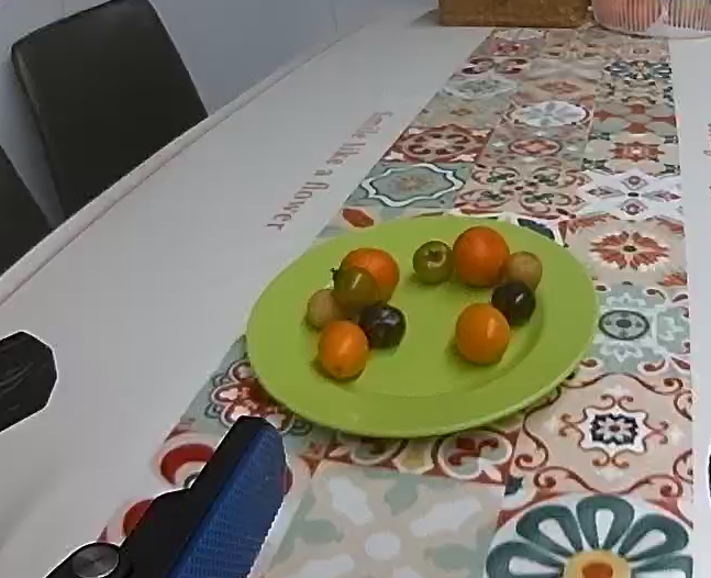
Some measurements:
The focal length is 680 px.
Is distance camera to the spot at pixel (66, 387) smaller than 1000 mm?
Yes.

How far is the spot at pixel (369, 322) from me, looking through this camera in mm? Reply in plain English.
Looks like 408 mm.

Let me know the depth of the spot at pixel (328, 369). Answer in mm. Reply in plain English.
I'd estimate 391 mm.

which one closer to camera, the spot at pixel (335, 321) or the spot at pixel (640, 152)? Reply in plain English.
That's the spot at pixel (335, 321).

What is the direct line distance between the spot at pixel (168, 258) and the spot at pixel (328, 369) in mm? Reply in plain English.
Approximately 240 mm.

